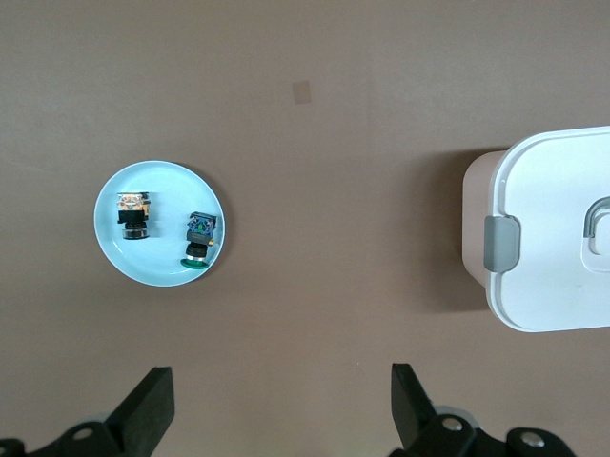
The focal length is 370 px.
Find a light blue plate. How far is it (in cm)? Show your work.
Pixel: (178, 192)
Edges: (159, 161), (159, 286)
Span in pixels = 286 - 161 = 125 px
Real span ≈ 18.4 cm
Depth = focal length × real span / span in pixels = 370 × 18.4 / 125 = 54.5 cm
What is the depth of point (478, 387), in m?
0.631
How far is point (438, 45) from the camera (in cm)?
51.0
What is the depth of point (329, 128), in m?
0.528
